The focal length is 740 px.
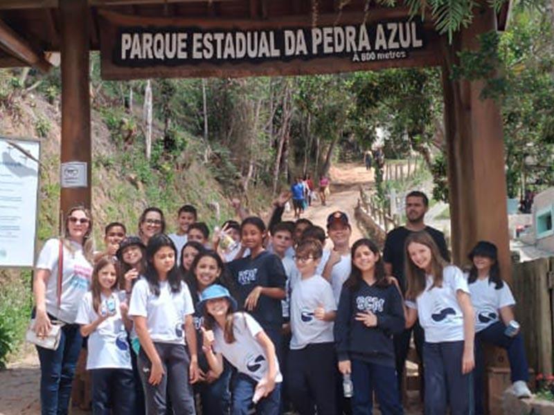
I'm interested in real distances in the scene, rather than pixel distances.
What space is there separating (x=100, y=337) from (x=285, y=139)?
1146 inches

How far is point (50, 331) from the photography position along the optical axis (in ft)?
17.5

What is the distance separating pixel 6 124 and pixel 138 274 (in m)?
11.3

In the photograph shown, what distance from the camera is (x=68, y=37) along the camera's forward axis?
6.94 meters

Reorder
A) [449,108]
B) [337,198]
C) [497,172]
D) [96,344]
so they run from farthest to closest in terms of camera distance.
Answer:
[337,198], [449,108], [497,172], [96,344]

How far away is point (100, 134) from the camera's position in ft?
70.5

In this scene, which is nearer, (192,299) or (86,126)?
(192,299)

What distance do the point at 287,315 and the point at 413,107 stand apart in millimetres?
5010

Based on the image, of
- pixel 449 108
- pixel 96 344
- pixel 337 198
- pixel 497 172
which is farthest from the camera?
pixel 337 198

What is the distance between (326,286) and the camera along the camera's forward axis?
5.53 metres

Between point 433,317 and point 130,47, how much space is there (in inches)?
155

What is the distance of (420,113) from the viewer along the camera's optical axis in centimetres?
1020

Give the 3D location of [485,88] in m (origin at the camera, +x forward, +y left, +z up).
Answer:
(6.07, -1.71, 0.98)

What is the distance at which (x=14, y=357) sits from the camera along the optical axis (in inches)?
371

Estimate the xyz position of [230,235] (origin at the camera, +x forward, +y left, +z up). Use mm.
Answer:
(6824, 433, -260)

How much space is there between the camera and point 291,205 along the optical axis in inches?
1235

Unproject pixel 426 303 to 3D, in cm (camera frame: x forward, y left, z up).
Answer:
(538, -109, -70)

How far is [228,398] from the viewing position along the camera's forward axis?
17.5 ft

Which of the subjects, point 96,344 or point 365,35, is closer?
point 96,344

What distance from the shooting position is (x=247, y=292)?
5684 mm

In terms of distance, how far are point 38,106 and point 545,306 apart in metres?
14.8

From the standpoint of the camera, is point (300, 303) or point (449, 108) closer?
point (300, 303)

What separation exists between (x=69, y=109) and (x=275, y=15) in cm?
220
